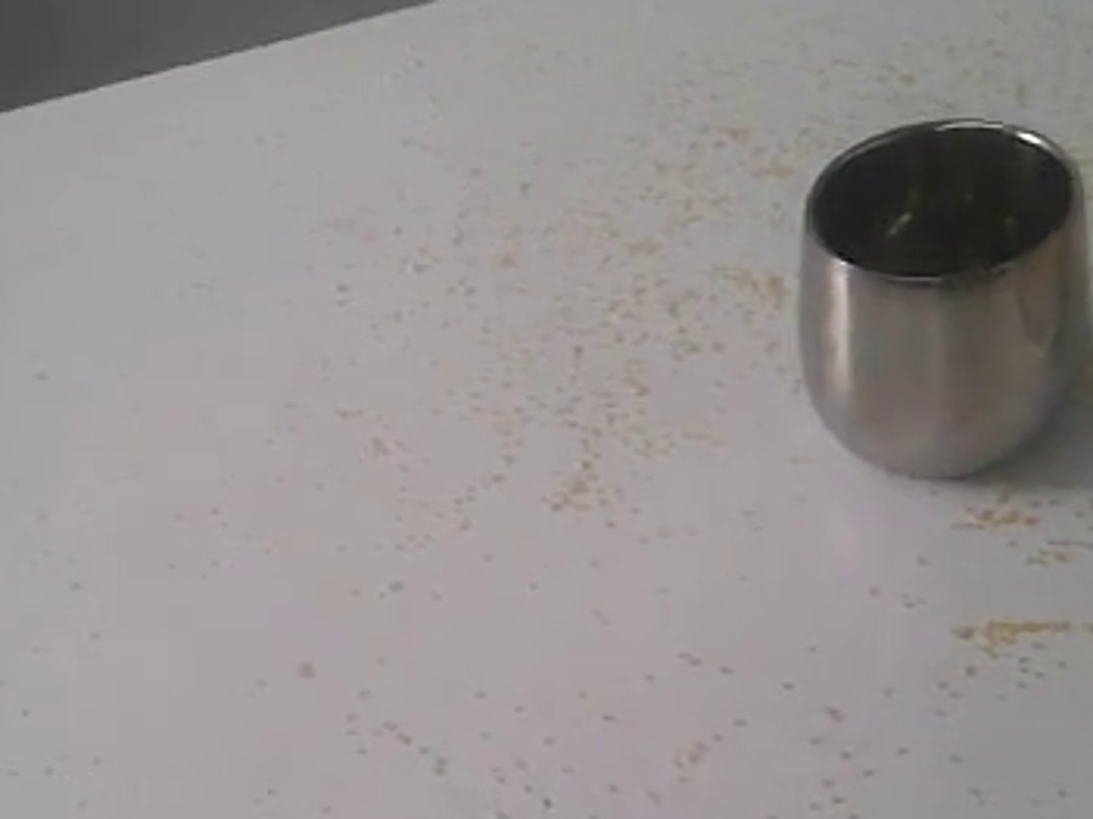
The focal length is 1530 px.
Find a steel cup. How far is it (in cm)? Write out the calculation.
Position in the image: (945, 297)
Edge pixels: (943, 119), (943, 478)
Span in the image = 478 − 119 = 359 px
Physical span ≈ 9.4 cm
Distance from the camera = focal length × physical span / span in the image = 1530 × 9.4 / 359 = 40.1 cm
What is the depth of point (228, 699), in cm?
44.0
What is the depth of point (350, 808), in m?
0.405
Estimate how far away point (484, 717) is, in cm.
41.3
